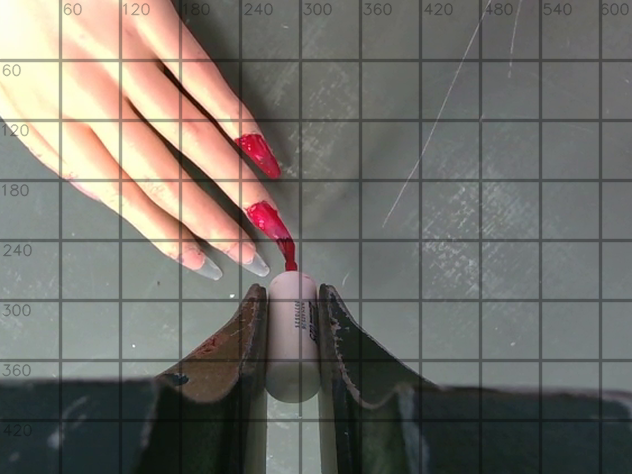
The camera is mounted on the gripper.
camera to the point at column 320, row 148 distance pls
Maybe 7.0 inches.
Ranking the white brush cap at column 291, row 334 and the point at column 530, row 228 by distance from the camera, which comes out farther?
The point at column 530, row 228 is farther.
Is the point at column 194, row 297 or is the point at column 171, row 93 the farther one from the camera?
It would be the point at column 194, row 297.
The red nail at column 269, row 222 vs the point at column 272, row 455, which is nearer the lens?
The red nail at column 269, row 222.
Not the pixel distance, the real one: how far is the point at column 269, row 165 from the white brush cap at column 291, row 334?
~2.9 inches
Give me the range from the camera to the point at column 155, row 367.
I'd estimate 9.0 inches.
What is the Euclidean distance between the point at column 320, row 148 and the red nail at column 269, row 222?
About 1.4 inches apart.
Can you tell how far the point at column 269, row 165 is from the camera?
The camera is 6.6 inches from the point at column 269, row 165.
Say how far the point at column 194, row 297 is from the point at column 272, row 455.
Around 3.9 inches, point to point.
